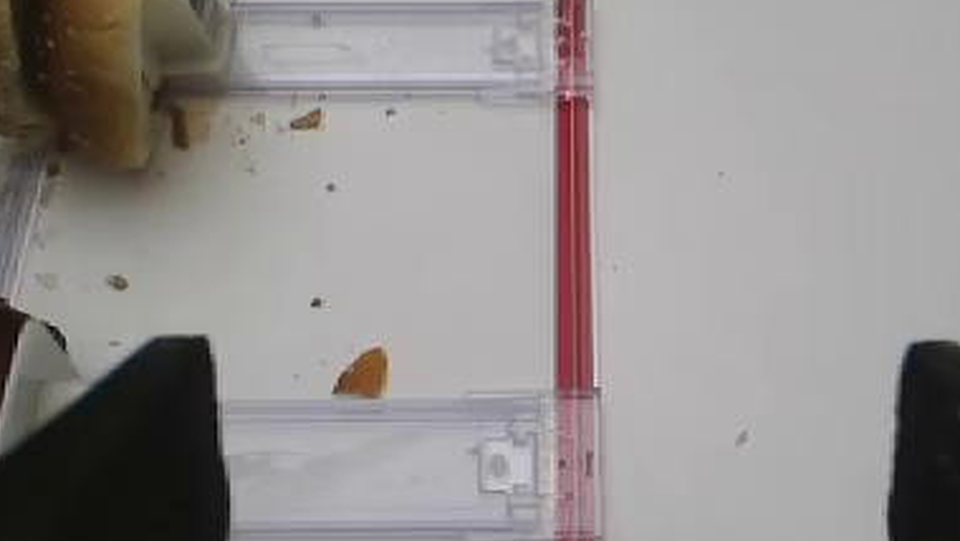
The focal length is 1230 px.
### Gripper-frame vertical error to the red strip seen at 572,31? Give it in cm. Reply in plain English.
You'd move 5.3 centimetres down.

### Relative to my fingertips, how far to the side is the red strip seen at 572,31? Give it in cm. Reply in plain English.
Best guess: 0.6 centimetres right.

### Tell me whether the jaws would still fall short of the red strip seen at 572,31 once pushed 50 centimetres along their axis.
Nope

